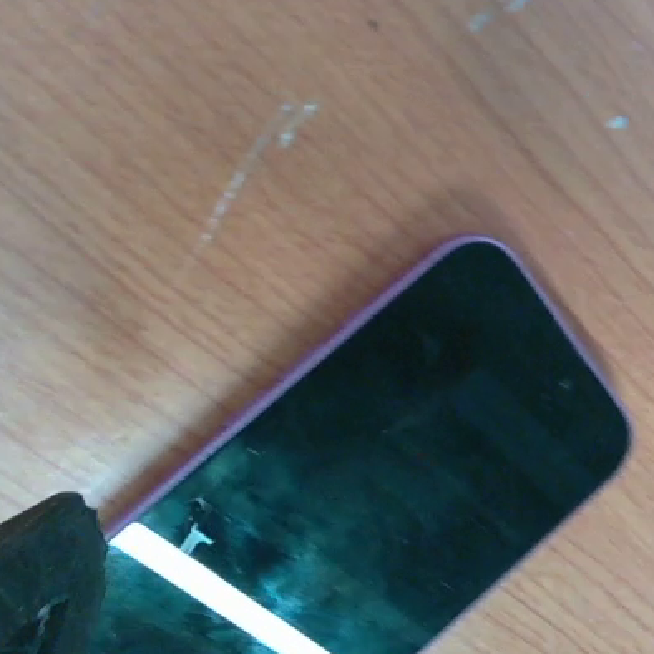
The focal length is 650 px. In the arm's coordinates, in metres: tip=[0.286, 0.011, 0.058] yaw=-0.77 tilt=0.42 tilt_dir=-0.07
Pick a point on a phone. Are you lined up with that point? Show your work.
Phone: pixel (424, 450)
Spot straight below the gripper: (339, 431)
Error right in the picture ~ 0.018 m
Error up in the picture ~ -0.007 m
Picture right, in the arm's axes = (cos(yaw), sin(yaw)) = (cos(-0.77), sin(-0.77)) = (0.718, -0.696)
Picture up, in the arm's axes = (-sin(yaw), cos(yaw)) = (0.696, 0.718)
Move = error right * picture right + error up * picture up = 0.018 * (0.718, -0.696) + (-0.007) * (0.696, 0.718) = (0.008, -0.018) m
New position = tip + move = (0.286, 0.011) + (0.008, -0.018) = (0.294, -0.007) m
Length of the move = sqrt(0.008**2 + (-0.018)**2) = 0.01970 m
Lined up (within 0.02 m)? 0.01970 < 0.02, so yes
